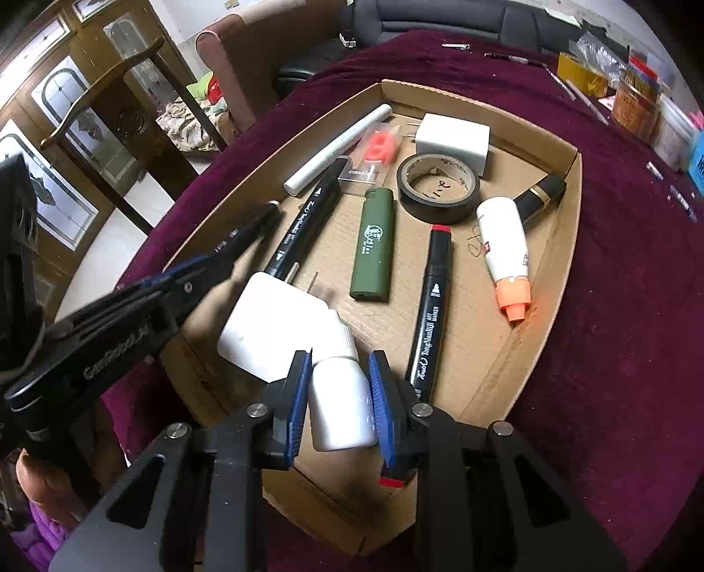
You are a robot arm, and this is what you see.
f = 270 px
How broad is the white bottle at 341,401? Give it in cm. 2.1
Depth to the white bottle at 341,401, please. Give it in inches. 3.7
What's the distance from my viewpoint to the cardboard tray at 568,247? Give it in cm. 10.6
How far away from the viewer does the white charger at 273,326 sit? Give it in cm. 12.8
